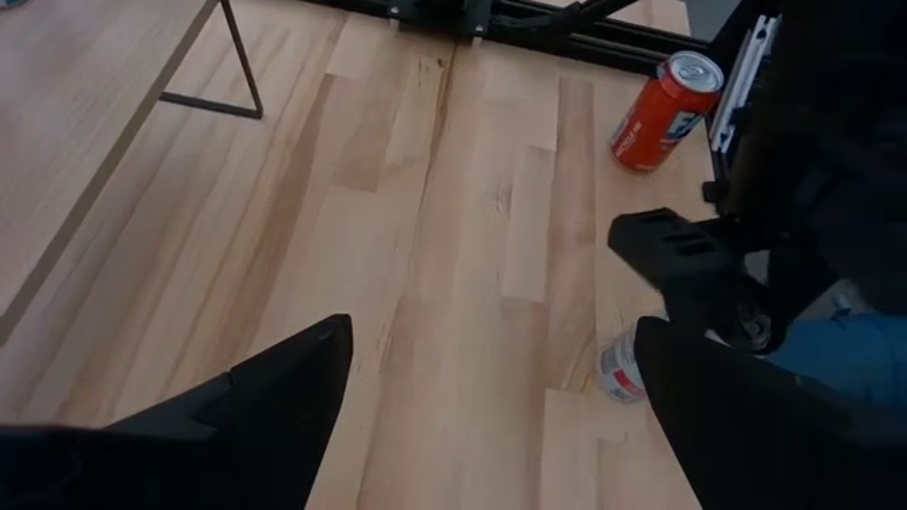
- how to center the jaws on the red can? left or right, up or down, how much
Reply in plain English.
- In its own frame, the gripper should go toward the red can by 199 mm to the right and 53 mm up.
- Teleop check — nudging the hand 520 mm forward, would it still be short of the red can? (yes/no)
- No.
